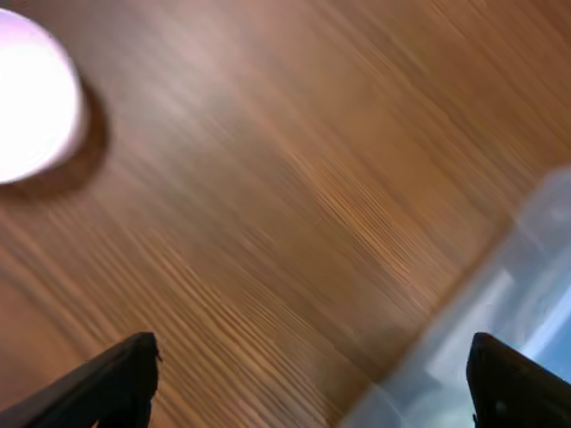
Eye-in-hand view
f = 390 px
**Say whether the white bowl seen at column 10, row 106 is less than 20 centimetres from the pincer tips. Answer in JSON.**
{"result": false}

